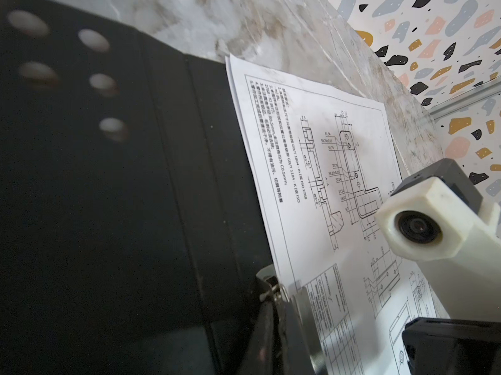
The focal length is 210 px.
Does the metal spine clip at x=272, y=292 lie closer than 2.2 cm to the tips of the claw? Yes
